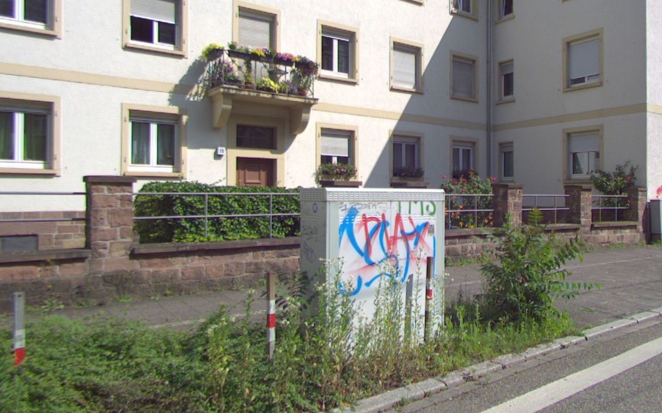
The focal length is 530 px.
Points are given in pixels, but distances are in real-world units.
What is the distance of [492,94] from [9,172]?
610 inches

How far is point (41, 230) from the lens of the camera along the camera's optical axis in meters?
12.3

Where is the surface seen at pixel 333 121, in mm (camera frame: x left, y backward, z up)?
(-109, -16067, 2492)

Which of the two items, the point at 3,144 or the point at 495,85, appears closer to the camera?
the point at 3,144

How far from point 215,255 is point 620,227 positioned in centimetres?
1125

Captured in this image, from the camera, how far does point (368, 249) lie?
483cm

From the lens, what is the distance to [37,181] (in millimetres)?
12229

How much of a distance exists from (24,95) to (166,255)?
678cm

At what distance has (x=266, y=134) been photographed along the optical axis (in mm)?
15902

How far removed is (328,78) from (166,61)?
4661 mm

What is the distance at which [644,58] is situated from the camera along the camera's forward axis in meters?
14.6

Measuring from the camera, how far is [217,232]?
28.1 ft

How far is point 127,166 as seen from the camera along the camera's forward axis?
13.1 m

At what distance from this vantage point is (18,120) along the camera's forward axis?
1220 centimetres

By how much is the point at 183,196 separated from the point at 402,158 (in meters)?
10.5

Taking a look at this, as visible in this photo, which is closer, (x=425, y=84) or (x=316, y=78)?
(x=316, y=78)

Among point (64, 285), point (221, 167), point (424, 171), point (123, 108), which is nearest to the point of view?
point (64, 285)

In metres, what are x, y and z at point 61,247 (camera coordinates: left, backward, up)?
(3.42, -7.19, -0.50)

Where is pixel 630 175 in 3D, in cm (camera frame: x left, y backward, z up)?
(-896, -1494, 87)

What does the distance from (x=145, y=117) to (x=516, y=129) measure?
41.2 feet

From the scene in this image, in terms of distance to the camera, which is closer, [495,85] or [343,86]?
[343,86]

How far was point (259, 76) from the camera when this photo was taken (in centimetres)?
1480

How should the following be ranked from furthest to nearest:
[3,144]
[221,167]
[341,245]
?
[221,167] > [3,144] > [341,245]
